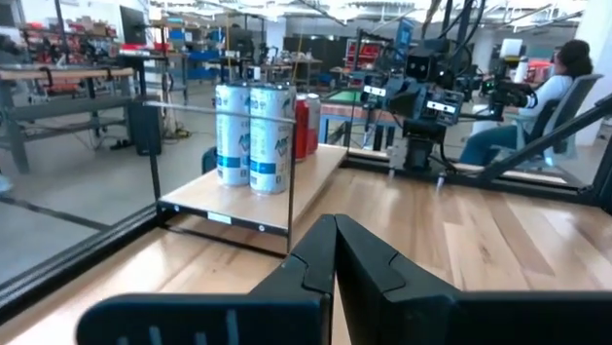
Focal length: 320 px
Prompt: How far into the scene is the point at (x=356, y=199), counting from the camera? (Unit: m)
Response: About 0.600 metres.

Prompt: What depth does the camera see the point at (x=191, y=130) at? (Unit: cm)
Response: About 436.7 centimetres.

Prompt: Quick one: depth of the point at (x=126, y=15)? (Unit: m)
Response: About 3.607 metres.

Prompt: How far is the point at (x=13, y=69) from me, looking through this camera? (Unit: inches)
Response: About 103.6 inches.

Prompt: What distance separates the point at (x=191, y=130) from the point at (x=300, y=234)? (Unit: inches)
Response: About 167.8 inches.

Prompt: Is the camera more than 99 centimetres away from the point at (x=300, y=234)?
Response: No.

